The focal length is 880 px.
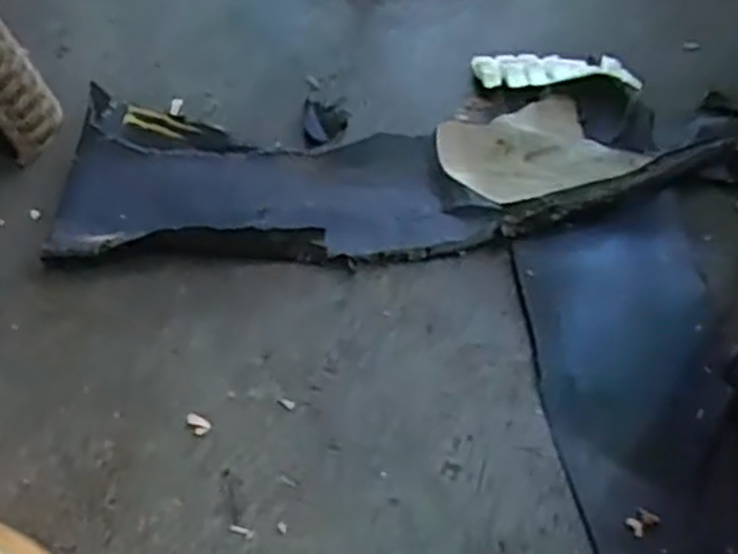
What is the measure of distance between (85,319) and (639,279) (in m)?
0.390

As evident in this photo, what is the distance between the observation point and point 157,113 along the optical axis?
0.720 meters

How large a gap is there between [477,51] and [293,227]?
0.759ft

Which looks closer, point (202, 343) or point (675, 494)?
point (675, 494)

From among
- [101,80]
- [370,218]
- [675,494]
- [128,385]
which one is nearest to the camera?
[675,494]

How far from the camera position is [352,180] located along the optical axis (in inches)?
26.96

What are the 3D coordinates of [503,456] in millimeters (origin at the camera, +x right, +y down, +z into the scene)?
(87, 116, 571)

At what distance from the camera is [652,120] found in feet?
2.247

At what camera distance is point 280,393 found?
1.964 ft

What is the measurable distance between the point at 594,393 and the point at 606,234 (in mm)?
122

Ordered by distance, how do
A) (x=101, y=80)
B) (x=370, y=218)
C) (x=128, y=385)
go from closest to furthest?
(x=128, y=385) → (x=370, y=218) → (x=101, y=80)

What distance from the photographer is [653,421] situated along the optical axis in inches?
22.44

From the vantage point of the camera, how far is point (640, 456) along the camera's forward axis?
563 millimetres

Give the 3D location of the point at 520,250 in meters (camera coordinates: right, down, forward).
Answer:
(0.110, -0.019, 0.641)

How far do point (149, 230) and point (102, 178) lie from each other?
0.057 metres

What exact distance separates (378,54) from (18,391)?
39.4 cm

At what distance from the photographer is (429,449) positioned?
1.886ft

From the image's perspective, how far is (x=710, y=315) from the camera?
584 mm

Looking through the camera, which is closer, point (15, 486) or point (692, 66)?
point (15, 486)

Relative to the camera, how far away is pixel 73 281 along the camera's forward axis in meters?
0.645

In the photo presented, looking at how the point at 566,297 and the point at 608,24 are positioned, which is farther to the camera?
the point at 608,24

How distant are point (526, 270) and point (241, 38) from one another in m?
0.328

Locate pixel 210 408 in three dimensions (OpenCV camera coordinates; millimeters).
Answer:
(-107, 89, 593)
